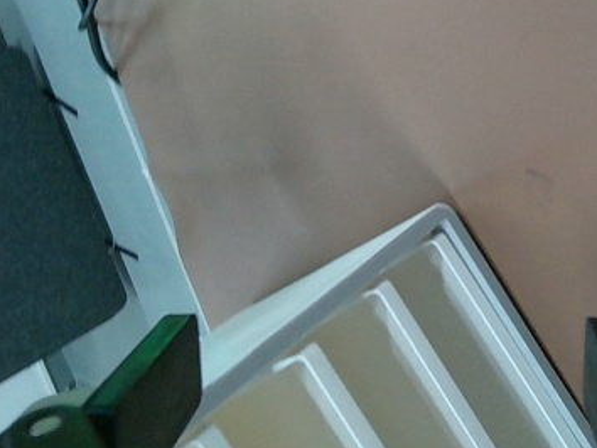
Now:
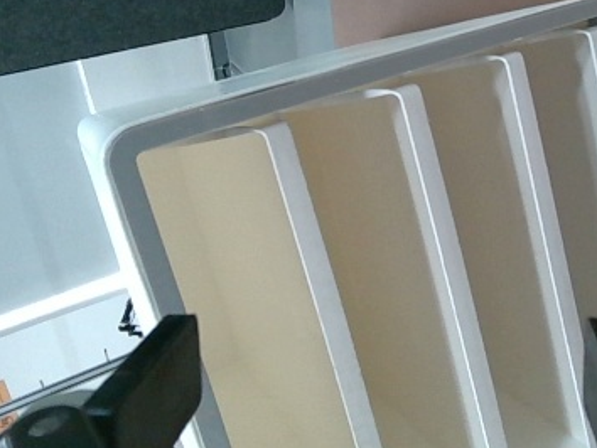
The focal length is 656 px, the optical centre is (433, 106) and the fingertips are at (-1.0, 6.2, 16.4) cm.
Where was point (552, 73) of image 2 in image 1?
[418, 284]
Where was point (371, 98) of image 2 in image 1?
[280, 371]
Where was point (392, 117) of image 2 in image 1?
[302, 380]
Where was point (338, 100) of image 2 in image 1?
[252, 384]
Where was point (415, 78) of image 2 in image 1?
[310, 337]
